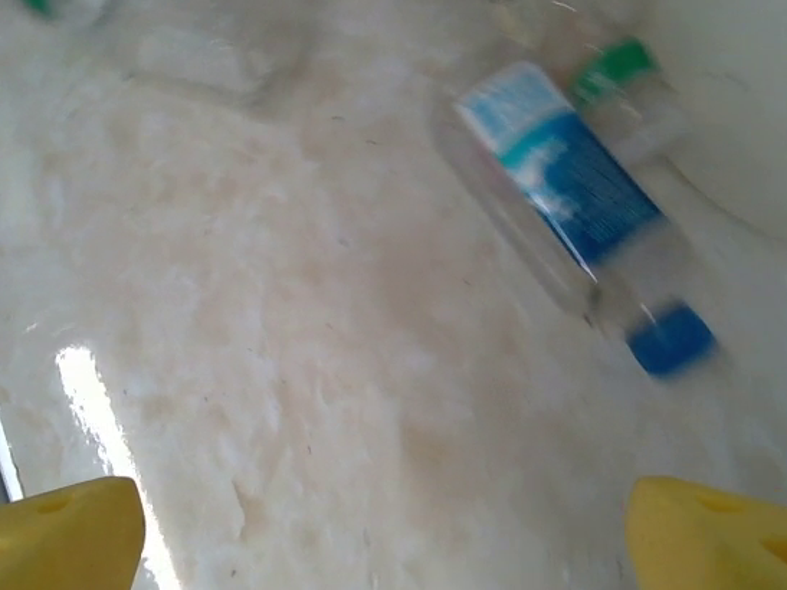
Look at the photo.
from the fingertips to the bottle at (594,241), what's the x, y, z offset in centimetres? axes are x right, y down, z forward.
(8.3, -5.5, 12.9)

